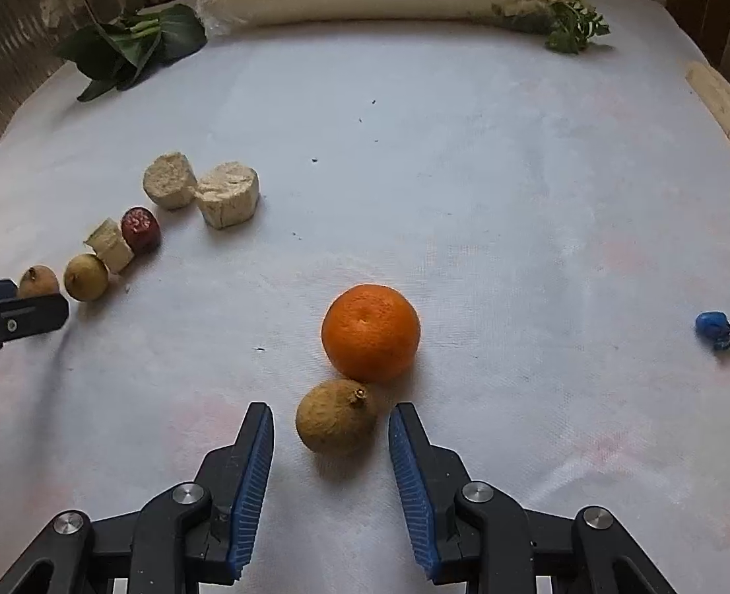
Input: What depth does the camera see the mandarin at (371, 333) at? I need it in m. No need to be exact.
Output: 0.12 m.
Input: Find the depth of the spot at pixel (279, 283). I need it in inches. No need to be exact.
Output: 6 in.
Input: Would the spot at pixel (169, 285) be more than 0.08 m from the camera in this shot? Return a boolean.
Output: True
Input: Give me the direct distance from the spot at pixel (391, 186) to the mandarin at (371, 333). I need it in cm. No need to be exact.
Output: 9 cm.
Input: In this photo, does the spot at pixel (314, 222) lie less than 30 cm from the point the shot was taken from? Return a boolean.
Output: True
